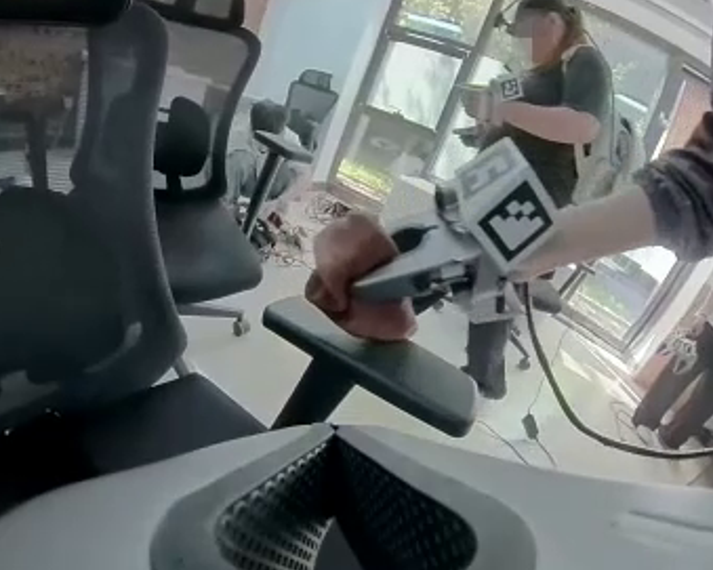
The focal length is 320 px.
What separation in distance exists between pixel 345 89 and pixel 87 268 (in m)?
3.103

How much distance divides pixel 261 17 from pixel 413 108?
204.7 centimetres

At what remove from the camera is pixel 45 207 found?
0.845 ft

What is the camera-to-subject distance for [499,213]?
23.0 cm

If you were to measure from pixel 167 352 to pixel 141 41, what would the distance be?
1.485ft

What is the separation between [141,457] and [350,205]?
2.930 metres

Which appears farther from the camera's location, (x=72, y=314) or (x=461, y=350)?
(x=461, y=350)

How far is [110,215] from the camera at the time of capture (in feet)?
1.068

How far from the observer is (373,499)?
0.084m

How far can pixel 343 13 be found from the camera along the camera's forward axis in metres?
2.519

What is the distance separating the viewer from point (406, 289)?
0.941 ft

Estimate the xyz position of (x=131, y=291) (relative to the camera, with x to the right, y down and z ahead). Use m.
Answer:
(-0.293, 0.010, 0.358)

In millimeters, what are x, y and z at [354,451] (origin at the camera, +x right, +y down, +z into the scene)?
(0, 52, 93)

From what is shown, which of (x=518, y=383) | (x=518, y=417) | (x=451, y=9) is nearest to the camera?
(x=518, y=417)

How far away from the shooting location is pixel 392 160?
9.936 ft

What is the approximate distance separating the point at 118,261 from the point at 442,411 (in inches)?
16.14

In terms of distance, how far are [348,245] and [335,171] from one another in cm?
320.0

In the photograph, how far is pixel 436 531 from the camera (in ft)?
0.215

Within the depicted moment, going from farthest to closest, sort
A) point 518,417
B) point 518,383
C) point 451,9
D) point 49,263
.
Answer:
point 451,9 → point 518,383 → point 518,417 → point 49,263

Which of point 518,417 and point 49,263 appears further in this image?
point 518,417

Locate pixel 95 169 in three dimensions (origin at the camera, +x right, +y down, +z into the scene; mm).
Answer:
(-316, -140, 302)

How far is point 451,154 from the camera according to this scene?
2793 mm

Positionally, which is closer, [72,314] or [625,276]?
[72,314]
